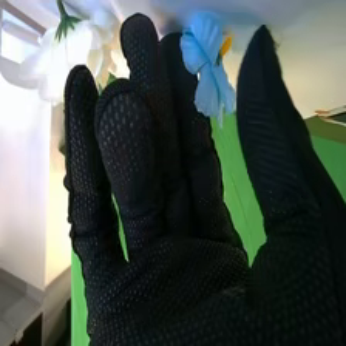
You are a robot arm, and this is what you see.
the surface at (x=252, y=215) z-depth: 63.3 centimeters
